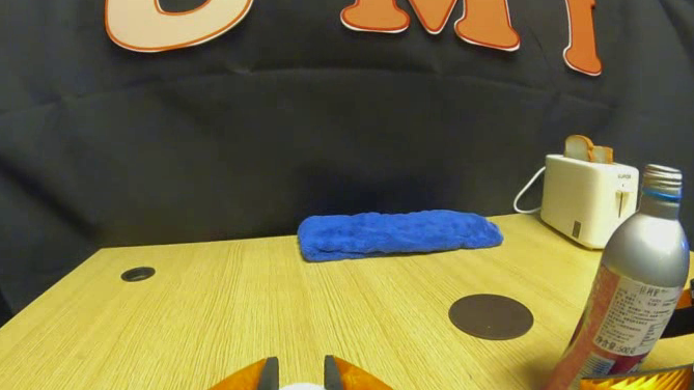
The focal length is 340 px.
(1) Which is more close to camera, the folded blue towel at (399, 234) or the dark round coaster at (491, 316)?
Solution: dark round coaster
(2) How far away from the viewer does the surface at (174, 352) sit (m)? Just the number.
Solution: 0.240
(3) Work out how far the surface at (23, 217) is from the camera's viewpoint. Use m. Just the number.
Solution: 0.379
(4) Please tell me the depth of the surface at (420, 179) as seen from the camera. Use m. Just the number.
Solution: 0.573
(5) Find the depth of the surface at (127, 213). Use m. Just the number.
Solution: 0.484
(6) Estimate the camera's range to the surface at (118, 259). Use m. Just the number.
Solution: 0.455
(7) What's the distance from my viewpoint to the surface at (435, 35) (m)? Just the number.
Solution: 0.486
